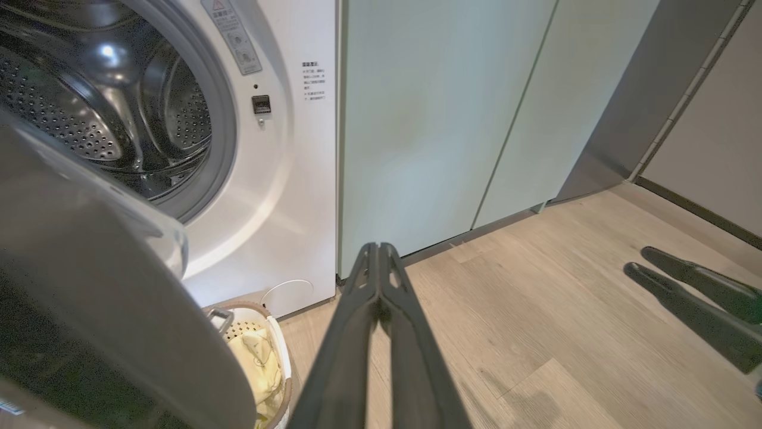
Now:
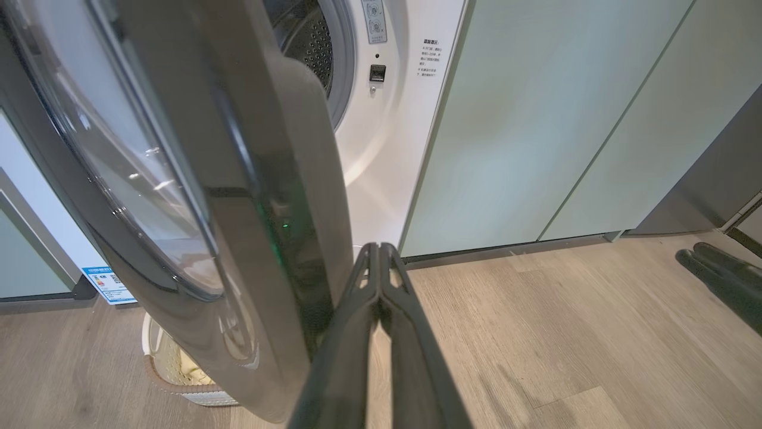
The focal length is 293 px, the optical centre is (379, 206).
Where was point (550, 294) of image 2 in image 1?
[494, 277]
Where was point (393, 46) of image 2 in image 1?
[270, 74]
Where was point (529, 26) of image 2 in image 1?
[411, 33]
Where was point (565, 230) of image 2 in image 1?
[494, 214]
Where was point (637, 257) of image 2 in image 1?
[563, 222]
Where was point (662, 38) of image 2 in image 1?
[542, 25]
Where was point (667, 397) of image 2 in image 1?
[612, 351]
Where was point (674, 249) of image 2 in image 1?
[593, 207]
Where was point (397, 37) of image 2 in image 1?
[272, 63]
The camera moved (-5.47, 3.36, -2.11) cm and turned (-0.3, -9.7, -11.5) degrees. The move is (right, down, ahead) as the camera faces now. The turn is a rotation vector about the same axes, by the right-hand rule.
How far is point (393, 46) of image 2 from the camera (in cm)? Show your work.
Match in image 1: (270, 74)
Lens distortion: small
Corrected for the turn = (270, 74) rotated by (0.3, 9.7, 11.5) degrees = (350, 64)
Disparity in x = 350 - 393 = -43 px
Pixels from centre = 350 - 379 = -29 px
Depth = (focal length × move right - pixels from centre × move ahead) / disparity = (293 × (-5.47) - (-29) × (-2.11)) / (-43) = (-1602.71 - 61.19) / (-43) = -1663.9 / (-43) = 38.7 cm
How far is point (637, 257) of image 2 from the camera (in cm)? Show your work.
Match in image 1: (563, 222)
Lens distortion: too large to triangulate
Depth ≈ 96.7 cm
